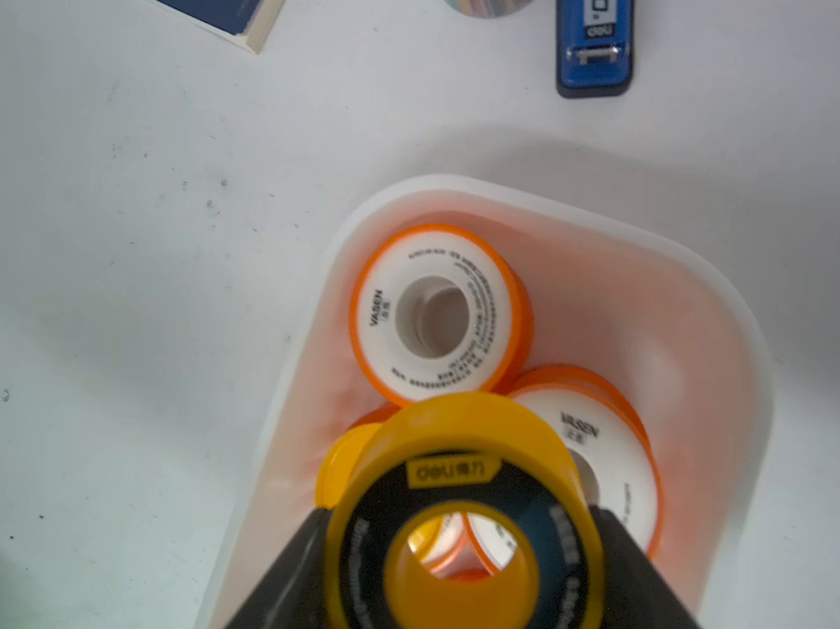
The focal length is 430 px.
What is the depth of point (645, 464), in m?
0.151
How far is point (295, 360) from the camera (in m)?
0.172
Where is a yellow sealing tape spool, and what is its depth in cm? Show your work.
Position in the image: (464, 453)
Opposite edges: (327, 532), (597, 532)
Span in pixels = 597 - 327 = 270 px
Real span ≈ 4.8 cm
Depth = focal length · real span / span in pixels = 430 · 4.8 / 270 = 7.6 cm
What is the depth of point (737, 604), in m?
0.186
